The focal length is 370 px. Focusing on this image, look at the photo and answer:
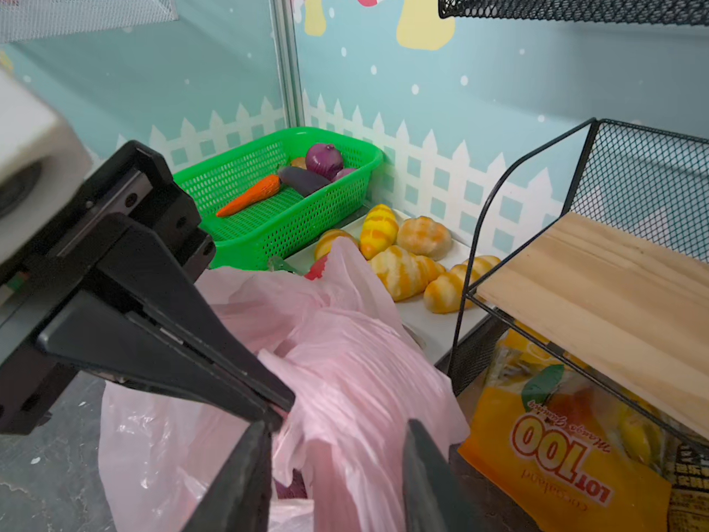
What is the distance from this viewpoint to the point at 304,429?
0.126 m

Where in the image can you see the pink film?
[349, 379]

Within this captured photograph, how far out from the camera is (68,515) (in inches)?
13.13

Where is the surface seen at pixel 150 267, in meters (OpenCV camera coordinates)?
(-0.070, 0.000, 0.122)

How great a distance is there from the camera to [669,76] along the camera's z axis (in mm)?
333

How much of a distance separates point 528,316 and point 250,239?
34.4 centimetres

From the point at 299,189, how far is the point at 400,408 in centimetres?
57.3

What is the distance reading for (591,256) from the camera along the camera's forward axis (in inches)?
12.21

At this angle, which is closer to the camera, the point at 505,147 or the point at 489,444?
the point at 489,444

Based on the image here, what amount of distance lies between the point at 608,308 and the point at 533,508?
14.3 cm

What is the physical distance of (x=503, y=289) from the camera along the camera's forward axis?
0.287 meters

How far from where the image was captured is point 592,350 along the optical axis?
0.800 ft

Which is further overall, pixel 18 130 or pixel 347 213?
pixel 347 213

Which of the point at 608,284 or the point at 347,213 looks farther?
the point at 347,213

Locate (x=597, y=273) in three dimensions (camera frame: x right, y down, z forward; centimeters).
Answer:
(18.8, 0.4, 29.5)

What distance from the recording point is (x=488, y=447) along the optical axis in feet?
0.964

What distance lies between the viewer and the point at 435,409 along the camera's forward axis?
0.444 feet

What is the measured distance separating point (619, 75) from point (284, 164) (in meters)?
0.581
